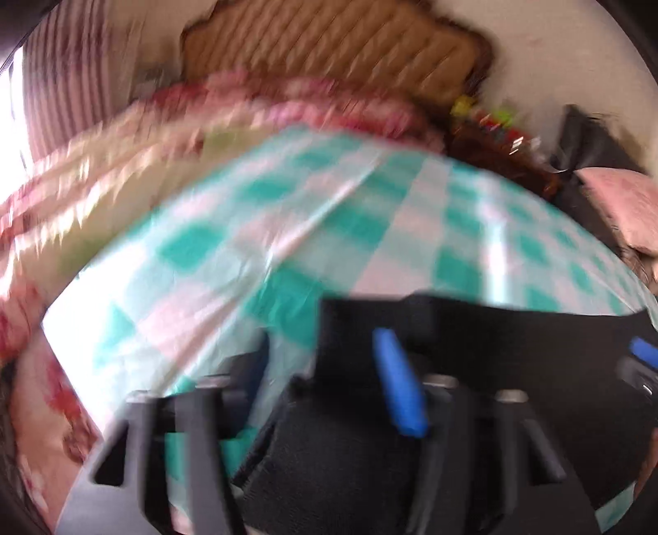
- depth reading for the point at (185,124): 597 mm
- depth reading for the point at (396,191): 315 mm
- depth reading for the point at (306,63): 1084 mm
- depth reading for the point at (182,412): 57 mm
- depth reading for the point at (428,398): 67 mm
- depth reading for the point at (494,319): 140 mm
